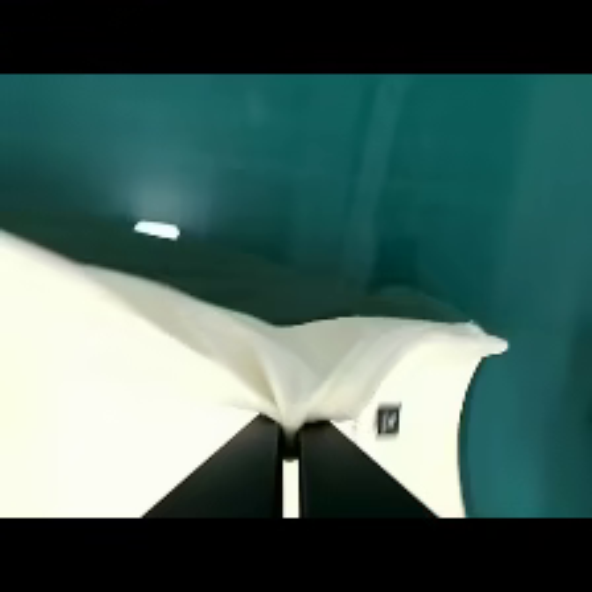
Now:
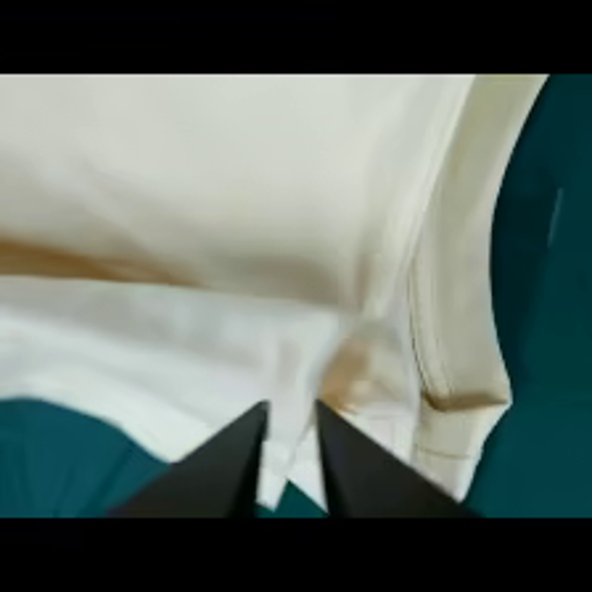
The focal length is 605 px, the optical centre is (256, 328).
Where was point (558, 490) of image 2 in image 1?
out of view
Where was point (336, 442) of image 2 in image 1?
on the gripper
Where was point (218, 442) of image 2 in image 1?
on the gripper
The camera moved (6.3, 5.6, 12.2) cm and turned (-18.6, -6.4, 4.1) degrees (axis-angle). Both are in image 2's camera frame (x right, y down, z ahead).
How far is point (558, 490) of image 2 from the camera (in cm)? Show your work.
Same point in image 1: out of view, so can't triangulate
Estimated depth ~ 28.0 cm
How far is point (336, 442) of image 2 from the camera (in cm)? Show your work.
Same point in image 1: it moves with the camera, so can't triangulate
Estimated depth ~ 13.8 cm
